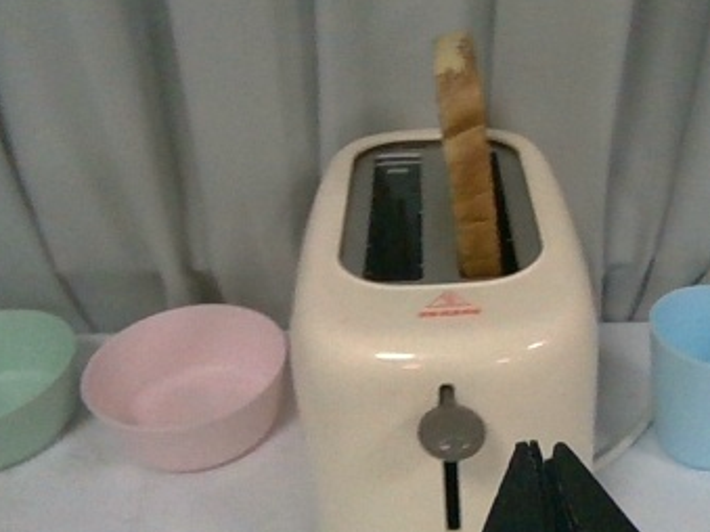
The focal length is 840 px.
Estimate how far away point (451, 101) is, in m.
0.350
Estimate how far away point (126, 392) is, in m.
0.514
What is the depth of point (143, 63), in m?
0.455
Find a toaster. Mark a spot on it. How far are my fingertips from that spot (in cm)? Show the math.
Where the fingertips would meet: at (506, 459), depth ≈ 10.0 cm
Toaster: at (440, 367), depth ≈ 30.9 cm
Forward = object depth − fingertip depth = 30.9 − 10.0 = 20.9 cm
Right of the fingertips ≈ -0.8 cm
Down from the fingertips ≈ 1.3 cm
Distance = √(forward² + right² + down²) = √(20.9² + (-0.8)² + 1.3²) = 21.0 cm
